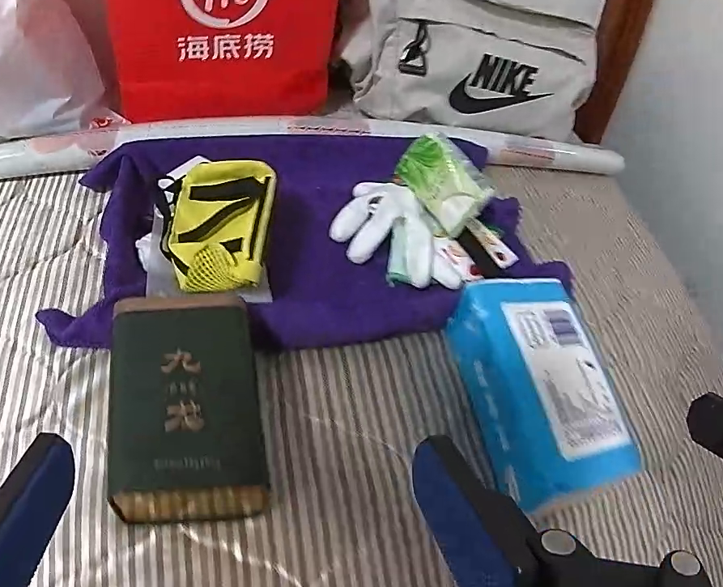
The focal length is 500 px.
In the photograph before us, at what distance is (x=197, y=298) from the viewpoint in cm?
27.8

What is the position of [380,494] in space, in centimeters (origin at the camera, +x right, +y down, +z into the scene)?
(1.6, 12.2, 29.0)

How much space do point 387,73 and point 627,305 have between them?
353 millimetres

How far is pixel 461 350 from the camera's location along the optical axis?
35.8 cm

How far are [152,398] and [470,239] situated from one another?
0.293 metres

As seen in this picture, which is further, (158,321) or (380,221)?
(380,221)

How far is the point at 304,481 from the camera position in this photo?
286 millimetres

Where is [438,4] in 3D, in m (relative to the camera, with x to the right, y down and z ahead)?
(0.101, -0.314, 0.481)

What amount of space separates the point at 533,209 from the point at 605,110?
15.14 inches

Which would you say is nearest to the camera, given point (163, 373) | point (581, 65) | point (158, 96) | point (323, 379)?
point (163, 373)

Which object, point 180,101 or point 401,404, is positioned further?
point 180,101

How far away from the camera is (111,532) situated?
233mm

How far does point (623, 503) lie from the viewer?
32.3 centimetres

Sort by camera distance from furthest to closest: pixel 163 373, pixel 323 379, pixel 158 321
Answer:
1. pixel 323 379
2. pixel 158 321
3. pixel 163 373

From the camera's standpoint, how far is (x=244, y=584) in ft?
0.774

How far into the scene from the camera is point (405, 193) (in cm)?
40.8

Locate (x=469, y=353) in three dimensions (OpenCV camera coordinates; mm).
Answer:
(77, 41, 346)

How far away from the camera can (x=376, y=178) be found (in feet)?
1.585

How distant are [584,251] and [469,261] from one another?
0.607ft

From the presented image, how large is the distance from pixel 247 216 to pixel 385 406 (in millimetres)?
162

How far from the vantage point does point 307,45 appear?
1.552 feet

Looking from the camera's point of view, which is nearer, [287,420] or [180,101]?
[287,420]
